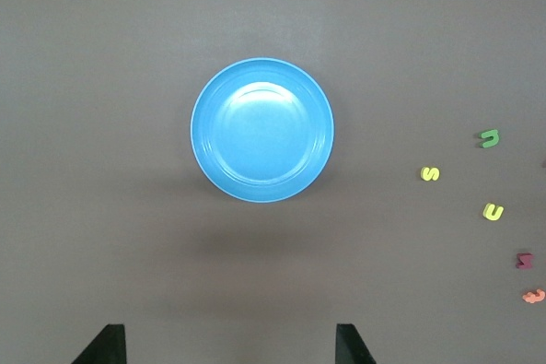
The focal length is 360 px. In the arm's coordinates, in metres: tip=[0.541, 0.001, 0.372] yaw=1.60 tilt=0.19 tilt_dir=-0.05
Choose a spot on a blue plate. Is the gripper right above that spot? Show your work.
Blue plate: at (262, 128)
Going straight down, the gripper lands at: (250, 168)
Offset right in the picture ≈ 0.020 m
Offset up in the picture ≈ 0.056 m
Picture right, in the arm's axes = (cos(yaw), sin(yaw)) = (cos(1.60), sin(1.60)) = (-0.029, 1.000)
Picture up, in the arm's axes = (-sin(yaw), cos(yaw)) = (-1.000, -0.029)
Move = offset right × picture right + offset up × picture up = 0.020 × (-0.029, 1.000) + 0.056 × (-1.000, -0.029) = (-0.057, 0.018) m
Target = tip + move = (0.541, 0.001) + (-0.057, 0.018) = (0.484, 0.019) m
Length of the move = √((-0.057)² + 0.018²) = 0.060 m
Lined up (within 0.02 m)? 0.060 ≥ 0.02, so no
